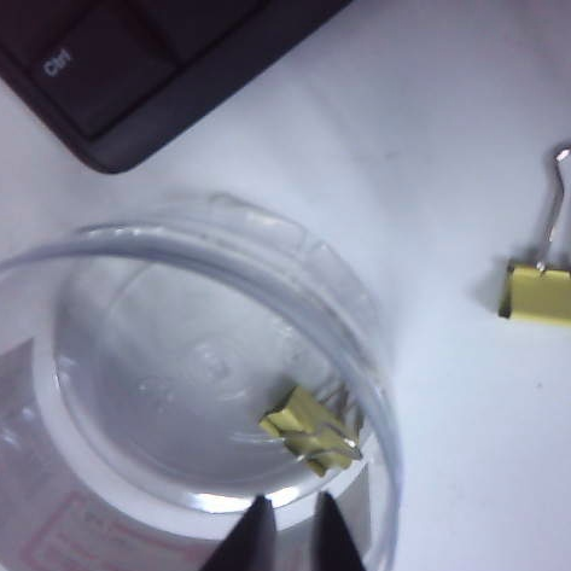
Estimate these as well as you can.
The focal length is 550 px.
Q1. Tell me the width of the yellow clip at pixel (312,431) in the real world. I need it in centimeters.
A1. 1.6 cm

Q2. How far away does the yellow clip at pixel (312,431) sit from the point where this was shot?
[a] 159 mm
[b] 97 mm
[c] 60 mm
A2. a

